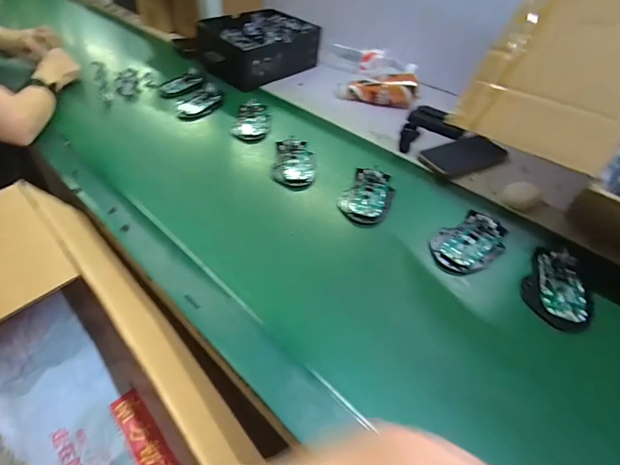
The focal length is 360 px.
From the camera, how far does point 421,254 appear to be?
1.648ft

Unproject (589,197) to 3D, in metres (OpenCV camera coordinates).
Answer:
(0.318, -0.040, 0.451)

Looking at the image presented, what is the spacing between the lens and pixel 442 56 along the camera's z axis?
822 mm

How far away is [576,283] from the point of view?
47.1cm

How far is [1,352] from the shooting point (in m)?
0.417

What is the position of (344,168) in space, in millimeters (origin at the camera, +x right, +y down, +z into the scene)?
(57, -109, 624)

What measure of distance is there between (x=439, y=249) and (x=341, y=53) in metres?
0.673

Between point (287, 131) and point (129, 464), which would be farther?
point (287, 131)

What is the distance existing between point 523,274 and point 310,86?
58.2 cm

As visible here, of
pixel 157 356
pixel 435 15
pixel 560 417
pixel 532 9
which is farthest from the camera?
pixel 435 15

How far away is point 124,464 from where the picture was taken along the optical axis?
0.373m

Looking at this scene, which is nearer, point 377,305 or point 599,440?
point 599,440

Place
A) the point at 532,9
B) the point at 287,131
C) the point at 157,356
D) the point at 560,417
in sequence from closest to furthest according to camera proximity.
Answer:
the point at 157,356 < the point at 560,417 < the point at 532,9 < the point at 287,131

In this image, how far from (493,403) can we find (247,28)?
88.7 centimetres

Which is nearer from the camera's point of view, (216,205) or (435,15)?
(216,205)

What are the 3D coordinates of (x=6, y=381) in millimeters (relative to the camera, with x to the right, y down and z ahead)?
(-355, 174, 393)

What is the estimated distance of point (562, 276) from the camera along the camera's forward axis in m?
0.474

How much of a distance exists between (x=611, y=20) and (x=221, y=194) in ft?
1.734

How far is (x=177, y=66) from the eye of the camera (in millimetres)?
879

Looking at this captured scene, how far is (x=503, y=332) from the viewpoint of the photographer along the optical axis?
0.443m

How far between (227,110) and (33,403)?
0.561 metres

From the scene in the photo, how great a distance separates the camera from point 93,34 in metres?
1.692

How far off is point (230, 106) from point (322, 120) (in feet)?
0.613
